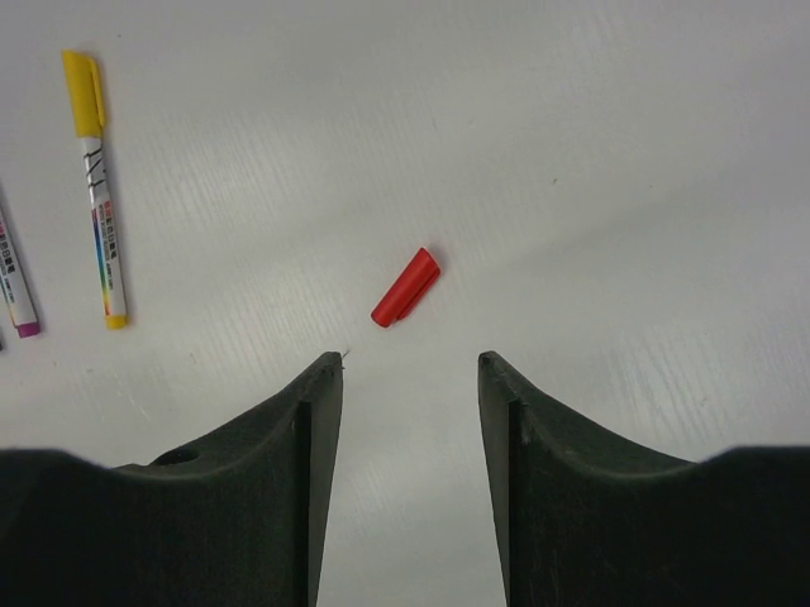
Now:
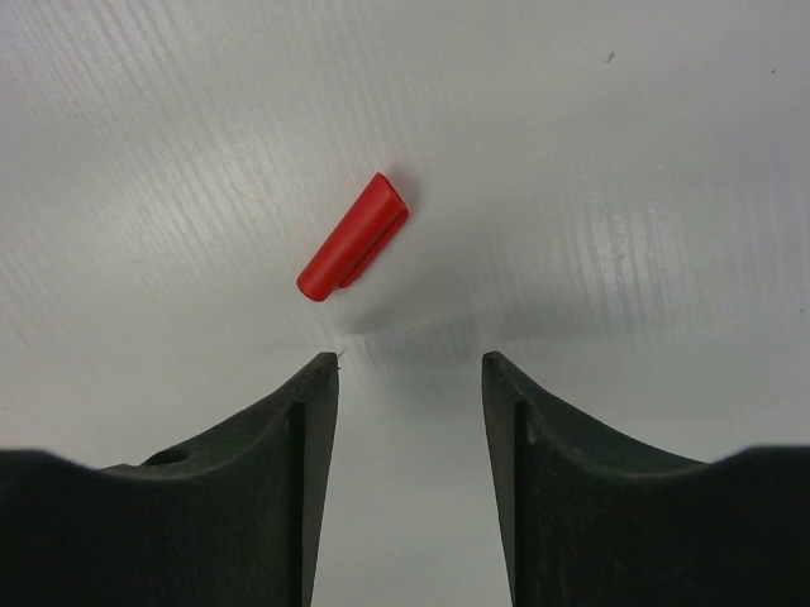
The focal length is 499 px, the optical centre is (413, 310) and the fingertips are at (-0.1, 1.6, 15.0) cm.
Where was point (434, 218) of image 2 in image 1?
[457, 275]
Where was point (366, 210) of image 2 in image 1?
[414, 269]
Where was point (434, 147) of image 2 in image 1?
[456, 233]
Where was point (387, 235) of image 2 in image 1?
[428, 285]
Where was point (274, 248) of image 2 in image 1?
[357, 296]
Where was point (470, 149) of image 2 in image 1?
[477, 234]
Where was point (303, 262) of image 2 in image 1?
[374, 302]
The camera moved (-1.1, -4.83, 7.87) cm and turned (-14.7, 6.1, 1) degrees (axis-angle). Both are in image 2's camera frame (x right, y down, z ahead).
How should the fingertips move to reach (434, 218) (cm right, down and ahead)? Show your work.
Same point in image 1: (457, 275)
Lens distortion: small
Corrected for the turn = (457, 275) rotated by (14.7, -6.1, -1) degrees = (403, 141)
Shift in y = 141 - 218 = -77 px
Pixels from centre = 141 - 310 = -169 px
Depth = (focal length * move down - pixels from centre * move ahead) / shift = (499 * (-4.83) - (-169) * 7.87) / (-77) = (-2410.17 - (-1330.03)) / (-77) = -1080.14 / (-77) = 14.0 cm
Right of the camera = (x - centre x) * depth / focal length = (434 - 413) * 14.0 / 499 = 0.6 cm
Down from the camera = (y - centre y) * depth / focal length = (218 - 310) * 14.0 / 499 = -2.6 cm
From the fingertips = (right, down, depth) - fingertips = (0.6, -2.6, 14.0) - (-0.1, 1.6, 15.0) = (0.7, -4.2, -1.0) cm
Would the fingertips close on that exact spot? no
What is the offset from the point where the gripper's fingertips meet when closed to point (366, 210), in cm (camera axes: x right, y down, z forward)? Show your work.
Same point in image 1: (414, 269)
Lens distortion: small
Corrected for the turn = (414, 269) rotated by (14.7, -6.1, -1) degrees = (357, 134)
Shift in y = 134 - 210 = -76 px
Pixels from centre = 134 - 310 = -176 px
Depth = (focal length * move down - pixels from centre * move ahead) / shift = (499 * (-4.83) - (-176) * 7.87) / (-76) = (-2410.17 - (-1385.12)) / (-76) = -1025.05 / (-76) = 13.5 cm
Right of the camera = (x - centre x) * depth / focal length = (366 - 413) * 13.5 / 499 = -1.3 cm
Down from the camera = (y - centre y) * depth / focal length = (210 - 310) * 13.5 / 499 = -2.7 cm
From the fingertips = (right, down, depth) - fingertips = (-1.3, -2.7, 13.5) - (-0.1, 1.6, 15.0) = (-1.2, -4.3, -1.5) cm
Would the fingertips close on that exact spot? no
